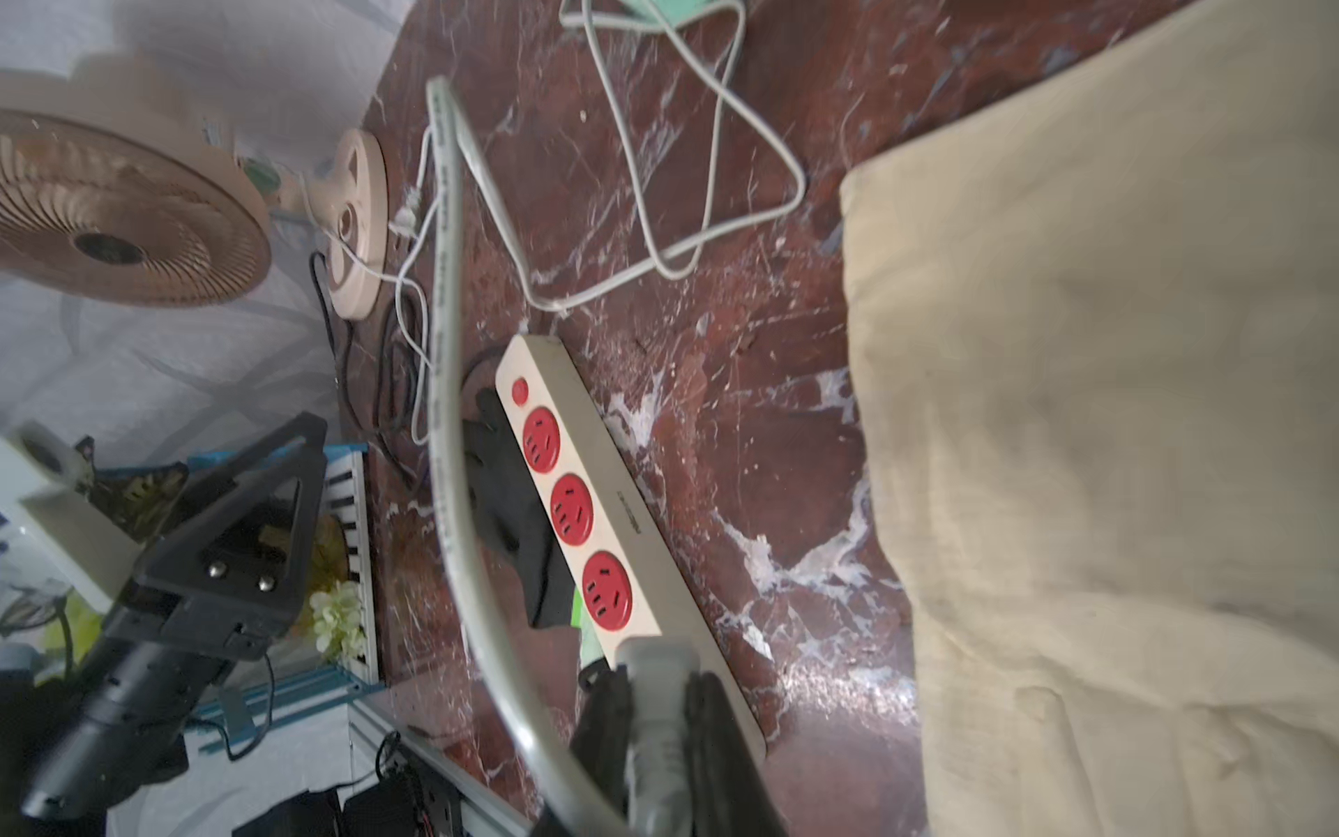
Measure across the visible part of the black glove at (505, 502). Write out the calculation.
True span: about 16.0 cm
Edges: (472, 420), (554, 625)
Span in pixels = sqrt((554 - 472)^2 + (625 - 420)^2) = 221 px
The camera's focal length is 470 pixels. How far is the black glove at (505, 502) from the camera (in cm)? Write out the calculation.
Depth = focal length * true span / span in pixels = 470 * 16.0 / 221 = 34.0 cm
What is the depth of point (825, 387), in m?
0.187
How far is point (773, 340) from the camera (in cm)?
20.2
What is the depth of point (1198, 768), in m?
0.113
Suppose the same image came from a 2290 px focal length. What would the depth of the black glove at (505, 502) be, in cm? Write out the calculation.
Depth = focal length * true span / span in pixels = 2290 * 16.0 / 221 = 165.8 cm
